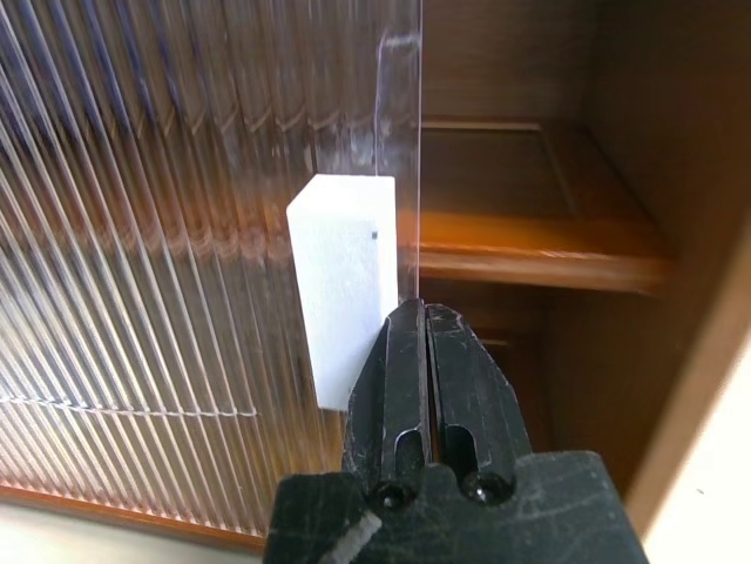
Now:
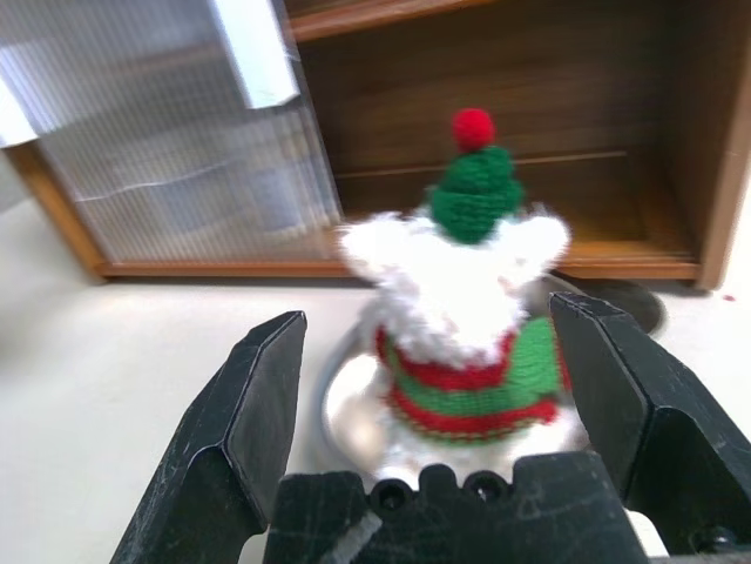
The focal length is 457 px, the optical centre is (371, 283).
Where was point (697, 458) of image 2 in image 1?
on the gripper
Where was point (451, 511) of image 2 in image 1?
on the gripper
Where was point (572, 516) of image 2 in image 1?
on the gripper
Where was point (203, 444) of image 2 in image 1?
on the gripper
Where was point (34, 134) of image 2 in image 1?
out of view
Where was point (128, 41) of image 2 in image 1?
out of view
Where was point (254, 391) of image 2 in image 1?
on the gripper
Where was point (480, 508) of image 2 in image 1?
on the gripper
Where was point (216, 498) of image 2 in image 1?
on the gripper
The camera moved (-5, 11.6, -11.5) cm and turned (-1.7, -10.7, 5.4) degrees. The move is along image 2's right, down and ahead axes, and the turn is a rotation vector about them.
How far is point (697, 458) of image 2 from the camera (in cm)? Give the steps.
In image 1: it moves with the camera, so can't triangulate
Estimated depth ≈ 6.2 cm
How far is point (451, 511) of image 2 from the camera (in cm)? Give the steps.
In image 1: it moves with the camera, so can't triangulate
Estimated depth ≈ 6.1 cm
